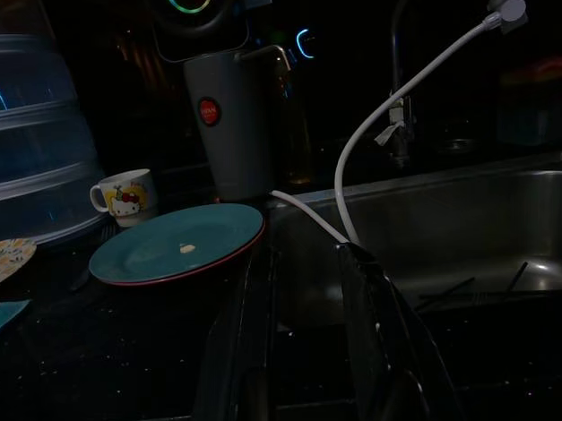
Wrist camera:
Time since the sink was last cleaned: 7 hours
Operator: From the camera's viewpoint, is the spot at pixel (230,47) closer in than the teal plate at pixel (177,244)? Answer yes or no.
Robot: No
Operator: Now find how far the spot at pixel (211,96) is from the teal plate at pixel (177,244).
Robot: 24.7 cm
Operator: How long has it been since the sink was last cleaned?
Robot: It has been 7 hours since the sink was last cleaned.
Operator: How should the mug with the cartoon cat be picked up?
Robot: By its handle, gently, keeping it level.
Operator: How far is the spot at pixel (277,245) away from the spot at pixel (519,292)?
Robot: 42.3 cm
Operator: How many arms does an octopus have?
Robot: An octopus has eight arms.
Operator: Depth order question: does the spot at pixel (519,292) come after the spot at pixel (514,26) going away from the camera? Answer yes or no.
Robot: Yes
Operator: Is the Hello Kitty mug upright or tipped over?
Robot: The mug is standing upright.
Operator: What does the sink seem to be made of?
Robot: Metal, probably stainless steel.
